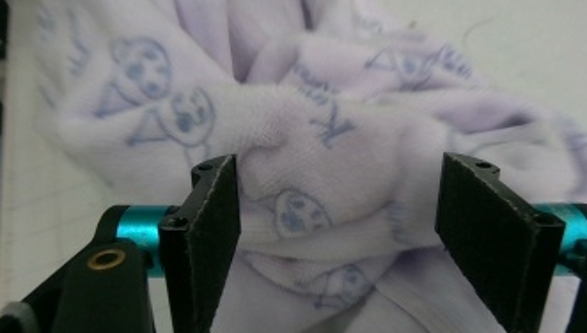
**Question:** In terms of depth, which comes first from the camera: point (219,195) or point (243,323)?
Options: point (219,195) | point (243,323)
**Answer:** point (219,195)

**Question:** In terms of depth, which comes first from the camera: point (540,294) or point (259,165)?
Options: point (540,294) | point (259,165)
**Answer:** point (540,294)

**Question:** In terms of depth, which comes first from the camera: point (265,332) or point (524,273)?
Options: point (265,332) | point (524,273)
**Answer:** point (524,273)

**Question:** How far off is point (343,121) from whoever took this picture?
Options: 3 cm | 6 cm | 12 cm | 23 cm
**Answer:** 12 cm

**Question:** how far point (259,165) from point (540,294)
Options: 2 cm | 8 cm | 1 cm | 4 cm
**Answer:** 8 cm

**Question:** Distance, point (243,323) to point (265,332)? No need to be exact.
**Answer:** 1 cm.

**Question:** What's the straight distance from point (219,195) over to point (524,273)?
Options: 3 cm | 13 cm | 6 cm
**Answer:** 6 cm

